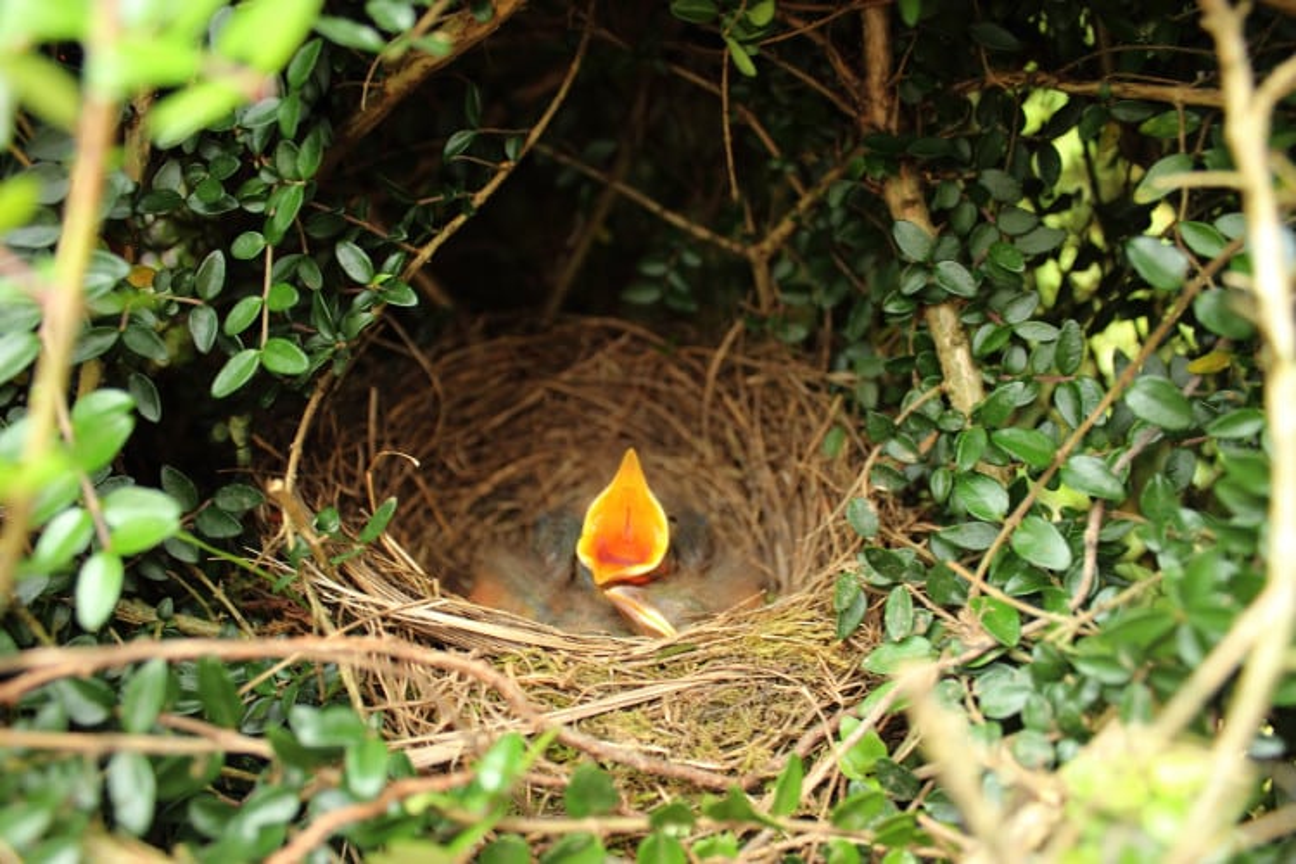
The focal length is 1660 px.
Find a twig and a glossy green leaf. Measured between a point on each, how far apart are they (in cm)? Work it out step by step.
Twig: pixel (1108, 398), depth ≈ 32.6 cm
Glossy green leaf: pixel (132, 790), depth ≈ 28.1 cm
Offset in the image plane ≈ 19.0 cm
Depth offset = 32.6 - 28.1 = 4.5 cm
Straight-line distance = √(offset in the image plane² + depth offset²) = √(19.0² + 4.5²) = 19.5 cm
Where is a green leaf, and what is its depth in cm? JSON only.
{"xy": [192, 109], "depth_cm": 23.9}
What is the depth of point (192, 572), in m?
0.363
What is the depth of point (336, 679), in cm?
34.2
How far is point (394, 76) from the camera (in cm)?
35.7
